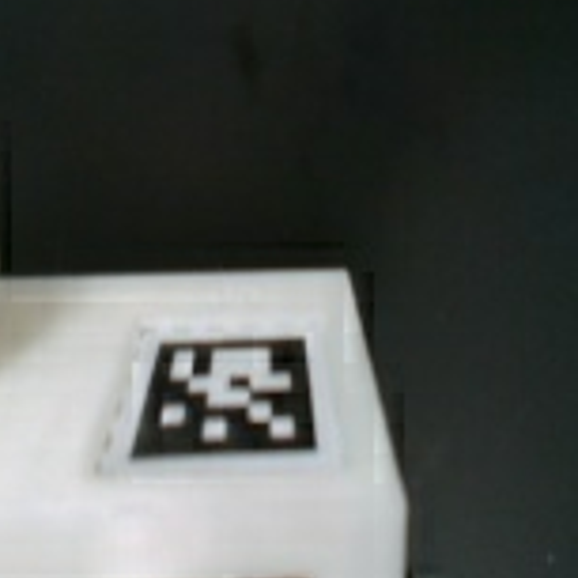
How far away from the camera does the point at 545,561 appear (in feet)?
0.395

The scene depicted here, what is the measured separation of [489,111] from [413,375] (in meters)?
0.030

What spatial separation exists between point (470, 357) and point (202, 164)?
0.054 m

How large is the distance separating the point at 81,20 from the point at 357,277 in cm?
5.4

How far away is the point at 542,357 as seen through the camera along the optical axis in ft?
0.371

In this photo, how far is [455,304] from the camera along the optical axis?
111 mm

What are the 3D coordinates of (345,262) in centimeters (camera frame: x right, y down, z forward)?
(1.0, -0.3, 11.0)

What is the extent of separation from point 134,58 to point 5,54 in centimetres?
2.2

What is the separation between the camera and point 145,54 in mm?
103

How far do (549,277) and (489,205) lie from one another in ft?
0.046

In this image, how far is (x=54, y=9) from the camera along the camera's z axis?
0.334 feet

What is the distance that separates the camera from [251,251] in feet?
0.358

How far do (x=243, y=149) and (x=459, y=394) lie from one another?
0.160 ft

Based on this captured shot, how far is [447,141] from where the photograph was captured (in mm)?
106

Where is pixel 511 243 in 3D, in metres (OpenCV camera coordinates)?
(0.041, -0.005, 0.109)

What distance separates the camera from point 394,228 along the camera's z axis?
0.357 feet

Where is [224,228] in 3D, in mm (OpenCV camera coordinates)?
(-12, -6, 108)

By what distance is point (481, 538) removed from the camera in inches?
4.71
